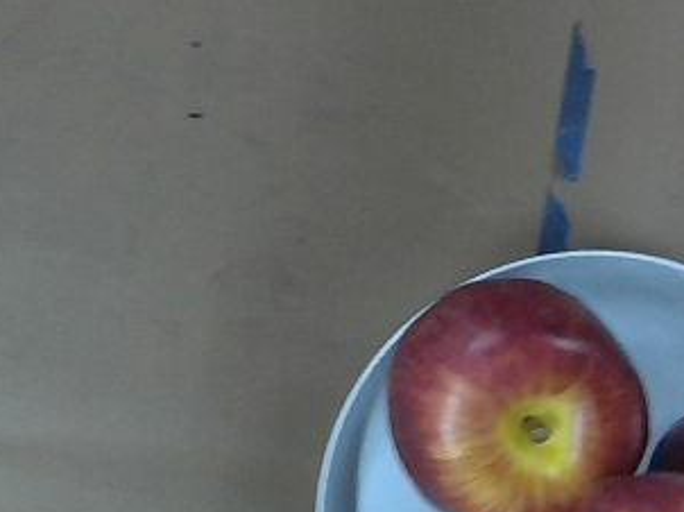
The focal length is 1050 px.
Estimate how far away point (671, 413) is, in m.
0.36
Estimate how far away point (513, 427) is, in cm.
29.2
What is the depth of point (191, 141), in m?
0.36
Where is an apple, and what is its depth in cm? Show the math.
Position in the image: (515, 395)
Opposite edges: (419, 489), (601, 325)
Apparent size = √((601 − 419)² + (489 − 325)²) = 245 px
True size ≈ 7.0 cm
Distance from the camera = focal length × true size ÷ apparent size = 1050 × 7.0 ÷ 245 = 30.0 cm
